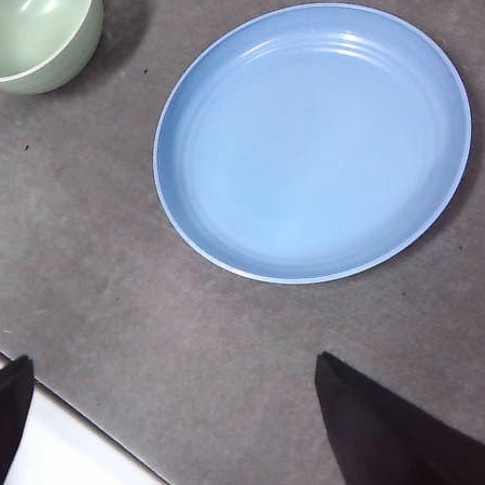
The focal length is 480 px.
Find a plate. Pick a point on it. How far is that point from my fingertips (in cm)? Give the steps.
Where the fingertips would meet: at (178, 370), depth ≈ 12.3 cm
Plate: at (312, 142), depth ≈ 33.5 cm
Forward = object depth - fingertip depth = 33.5 - 12.3 = 21.2 cm
Right of the fingertips ≈ 9.3 cm
Down from the fingertips ≈ -10.6 cm
Straight-line distance = sqrt(forward^2 + right^2 + down^2) = sqrt(21.2^2 + 9.3^2 + (-10.6)^2) = 25.5 cm
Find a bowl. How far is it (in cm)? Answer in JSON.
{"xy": [28, 41], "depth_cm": 45.7}
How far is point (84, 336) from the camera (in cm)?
35.7
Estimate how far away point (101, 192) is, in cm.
38.7
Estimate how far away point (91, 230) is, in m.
0.380
